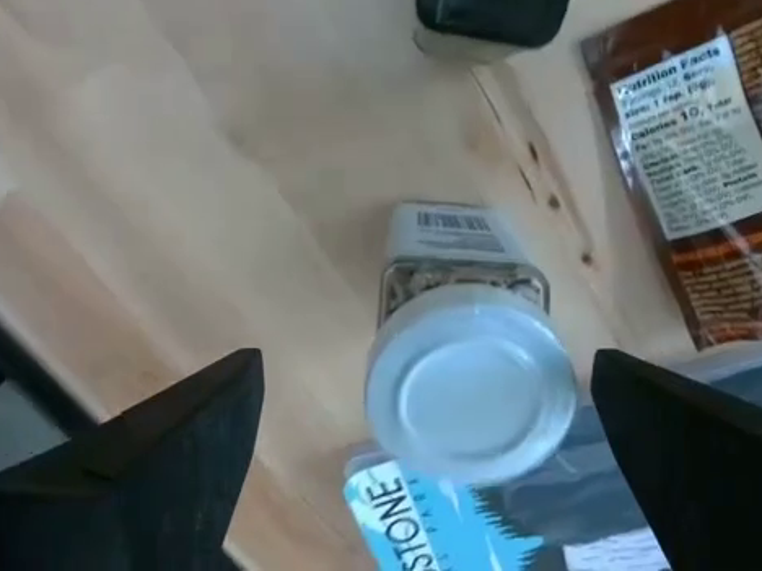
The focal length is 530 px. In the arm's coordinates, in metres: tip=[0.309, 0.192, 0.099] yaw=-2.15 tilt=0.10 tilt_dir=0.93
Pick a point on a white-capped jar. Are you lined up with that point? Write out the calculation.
White-capped jar: at (469, 376)
Where the gripper would land: (431, 370)
Gap right in the picture ≈ 0.008 m
Gap up in the picture ≈ -0.002 m
Picture right, in the arm's axes = (cos(yaw), sin(yaw)) = (cos(-2.15), sin(-2.15)) = (-0.547, -0.837)
Picture up, in the arm's axes = (-sin(yaw), cos(yaw)) = (0.837, -0.547)
Move = gap right · picture right + gap up · picture up = 0.008 · (-0.547, -0.837) + (-0.002) · (0.837, -0.547) = (-0.006, -0.006) m
Target = tip + move = (0.309, 0.192) + (-0.006, -0.006) = (0.303, 0.186) m
Length of the move = √((-0.006)² + (-0.006)²) = 0.008 m
Lined up (within 0.02 m)? 0.008 < 0.02, so yes
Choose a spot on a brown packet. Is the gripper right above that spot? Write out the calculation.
Brown packet: at (738, 148)
Where the gripper would land: (431, 370)
Gap right in the picture ≈ 0.110 m
Gap up in the picture ≈ 0.035 m
Picture right, in the arm's axes = (cos(yaw), sin(yaw)) = (cos(-2.15), sin(-2.15)) = (-0.547, -0.837)
Picture up, in the arm's axes = (-sin(yaw), cos(yaw)) = (0.837, -0.547)
Move = gap right · picture right + gap up · picture up = 0.110 · (-0.547, -0.837) + 0.035 · (0.837, -0.547) = (-0.031, -0.111) m
Target = tip + move = (0.309, 0.192) + (-0.031, -0.111) = (0.278, 0.081) m
Length of the move = √((-0.031)² + (-0.111)²) = 0.115 m
Lined up (within 0.02 m)? 0.115 ≥ 0.02, so no
